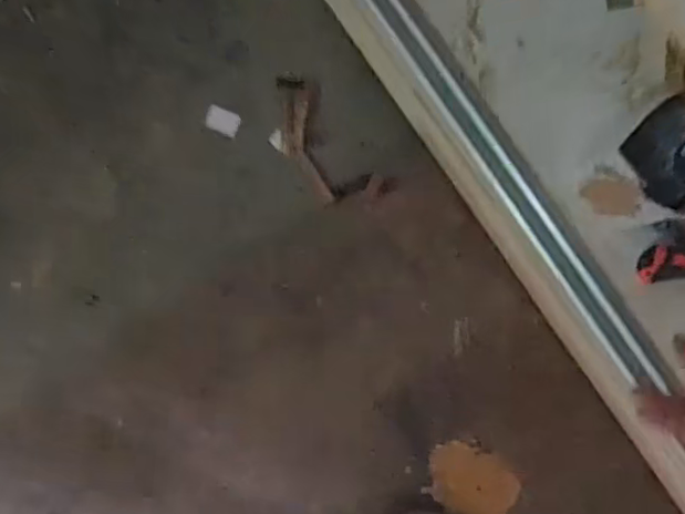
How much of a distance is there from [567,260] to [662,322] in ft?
0.403

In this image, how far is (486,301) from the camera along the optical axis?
2.910ft

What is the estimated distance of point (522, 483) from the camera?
0.919m

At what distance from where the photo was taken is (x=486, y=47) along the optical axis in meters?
0.801

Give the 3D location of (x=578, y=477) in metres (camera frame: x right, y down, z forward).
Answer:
(0.309, 0.290, 0.921)

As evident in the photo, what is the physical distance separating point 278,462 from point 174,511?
5.81 inches

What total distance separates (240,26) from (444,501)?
682 millimetres

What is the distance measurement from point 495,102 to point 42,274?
620 mm

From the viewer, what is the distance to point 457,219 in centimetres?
88.8

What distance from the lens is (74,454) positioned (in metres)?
0.880

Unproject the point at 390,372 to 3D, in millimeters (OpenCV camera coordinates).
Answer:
(59, 146, 867)

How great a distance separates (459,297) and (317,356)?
0.198 m

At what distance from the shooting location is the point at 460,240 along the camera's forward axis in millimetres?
888

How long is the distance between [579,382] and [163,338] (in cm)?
54.6

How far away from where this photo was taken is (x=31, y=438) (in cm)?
87.4

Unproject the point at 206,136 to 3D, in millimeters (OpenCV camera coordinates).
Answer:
(-183, -161, 907)

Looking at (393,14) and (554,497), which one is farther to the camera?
(554,497)

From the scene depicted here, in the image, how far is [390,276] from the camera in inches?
34.44

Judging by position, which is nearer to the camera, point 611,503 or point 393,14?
point 393,14

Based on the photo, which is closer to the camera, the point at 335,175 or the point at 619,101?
the point at 619,101

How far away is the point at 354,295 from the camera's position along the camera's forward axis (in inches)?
34.75
